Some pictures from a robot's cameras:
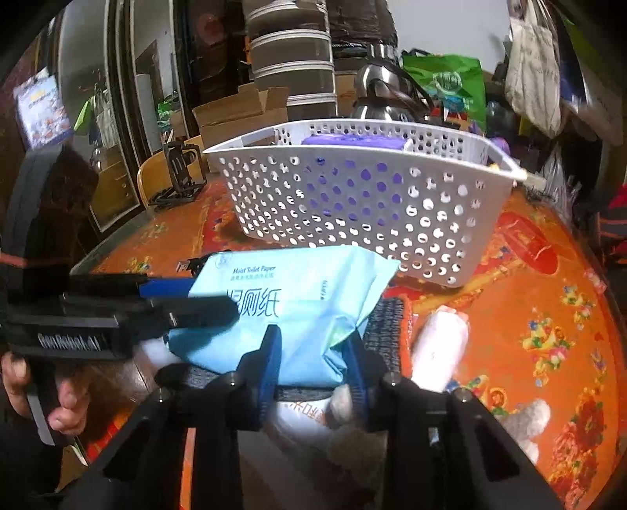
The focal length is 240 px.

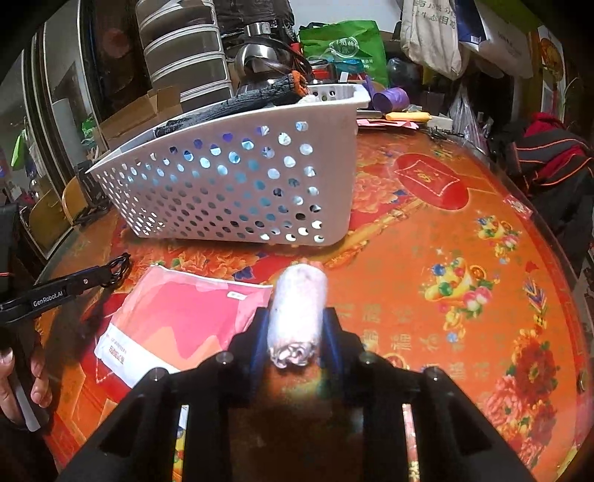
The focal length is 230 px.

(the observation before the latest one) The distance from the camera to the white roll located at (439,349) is 13 cm.
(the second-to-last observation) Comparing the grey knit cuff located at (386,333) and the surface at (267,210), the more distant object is the surface at (267,210).
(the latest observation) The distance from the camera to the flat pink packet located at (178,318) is 15 cm.
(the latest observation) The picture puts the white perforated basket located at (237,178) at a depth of 14 cm.
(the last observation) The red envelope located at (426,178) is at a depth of 27 cm.
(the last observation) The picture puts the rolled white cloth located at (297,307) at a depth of 12 cm.
